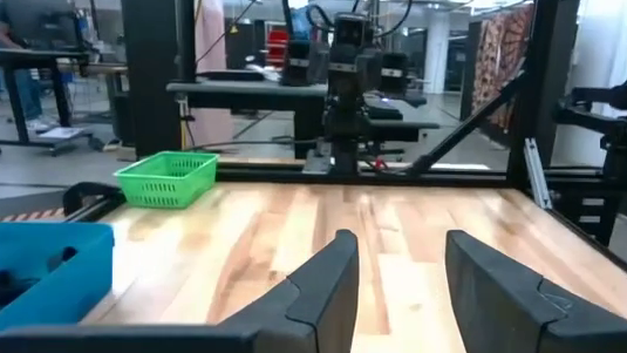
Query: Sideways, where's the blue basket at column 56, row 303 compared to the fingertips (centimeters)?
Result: My estimate is 27.1 centimeters left.
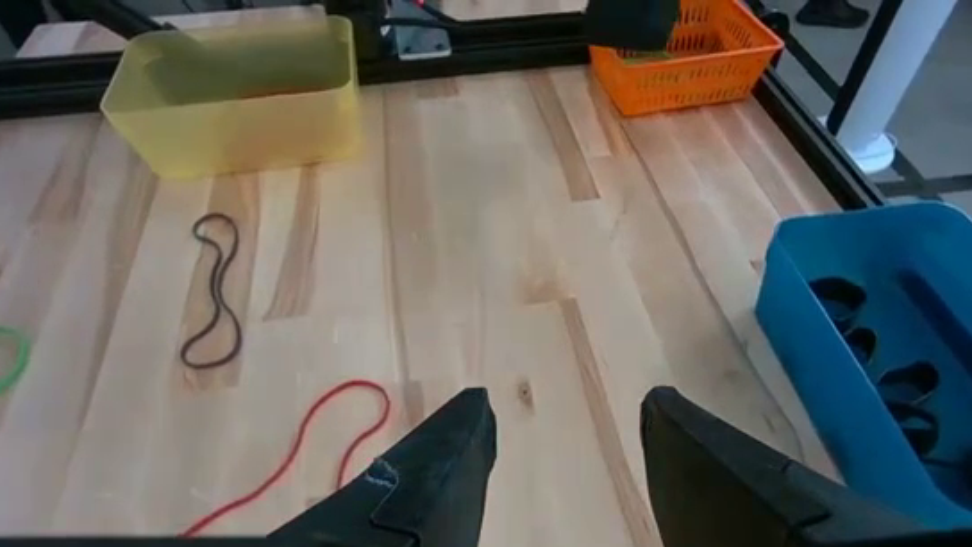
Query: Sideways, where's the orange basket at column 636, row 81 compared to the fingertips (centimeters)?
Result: My estimate is 8.7 centimeters right.
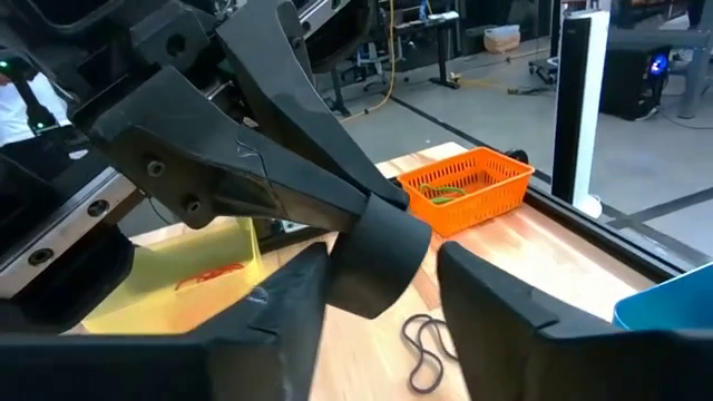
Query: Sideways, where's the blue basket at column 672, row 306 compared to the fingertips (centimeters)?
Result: My estimate is 23.3 centimeters right.
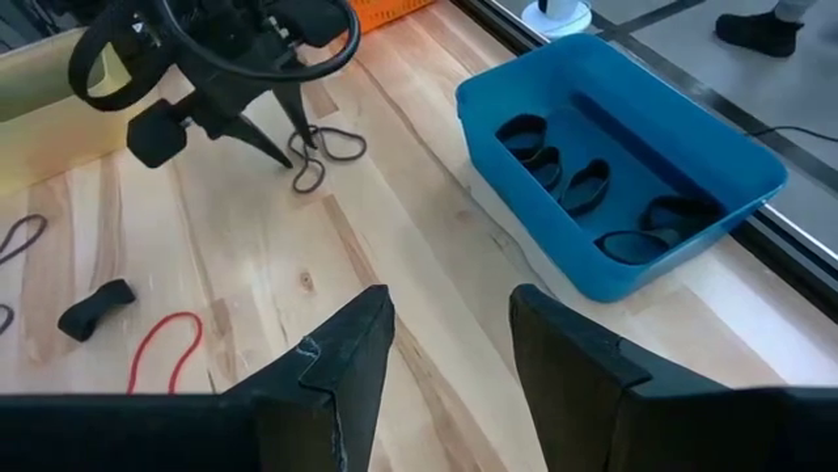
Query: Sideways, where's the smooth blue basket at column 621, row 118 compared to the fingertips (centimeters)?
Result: My estimate is 15.2 centimeters right.
